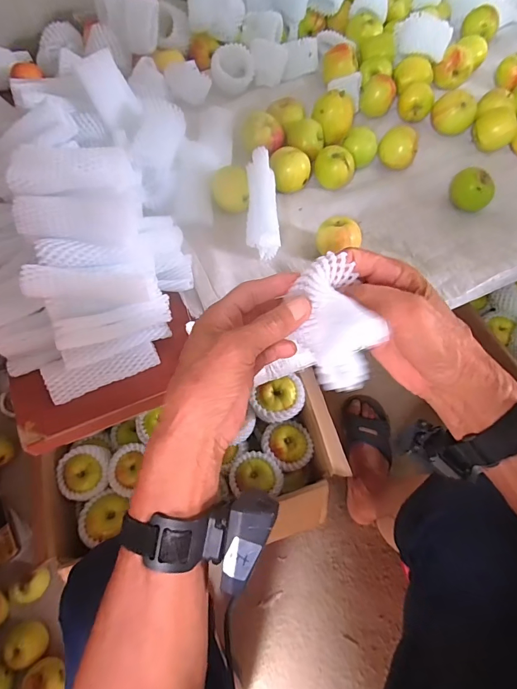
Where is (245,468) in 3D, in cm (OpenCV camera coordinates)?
(-2.0, 19.4, 61.8)

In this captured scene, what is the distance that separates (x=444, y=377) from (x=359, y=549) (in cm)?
57.5

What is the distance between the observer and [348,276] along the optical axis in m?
0.313

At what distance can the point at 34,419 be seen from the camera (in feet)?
1.458

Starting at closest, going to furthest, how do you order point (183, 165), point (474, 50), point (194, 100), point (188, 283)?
point (188, 283) → point (183, 165) → point (194, 100) → point (474, 50)

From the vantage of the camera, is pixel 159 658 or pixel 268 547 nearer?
pixel 159 658

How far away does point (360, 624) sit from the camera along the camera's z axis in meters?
0.697

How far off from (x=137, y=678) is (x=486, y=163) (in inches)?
30.99

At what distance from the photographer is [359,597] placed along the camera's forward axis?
28.07 inches

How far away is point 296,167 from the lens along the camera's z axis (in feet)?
1.937

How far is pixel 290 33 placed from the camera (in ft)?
2.602

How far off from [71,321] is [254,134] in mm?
410

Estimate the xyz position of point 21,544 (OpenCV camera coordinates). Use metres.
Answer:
(-0.436, 0.369, 0.729)

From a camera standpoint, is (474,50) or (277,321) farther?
(474,50)

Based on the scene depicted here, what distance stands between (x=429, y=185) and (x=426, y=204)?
0.040 m

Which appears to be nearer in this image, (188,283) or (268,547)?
(188,283)

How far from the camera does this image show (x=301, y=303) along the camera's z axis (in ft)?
0.975

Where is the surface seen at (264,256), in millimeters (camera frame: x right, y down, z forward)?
(9, -124, 553)

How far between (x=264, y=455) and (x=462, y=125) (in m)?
0.644

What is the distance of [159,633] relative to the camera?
0.258 meters

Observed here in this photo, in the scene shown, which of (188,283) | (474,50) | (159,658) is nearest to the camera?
(159,658)

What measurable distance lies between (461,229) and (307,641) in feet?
2.391

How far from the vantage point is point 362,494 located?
759 millimetres
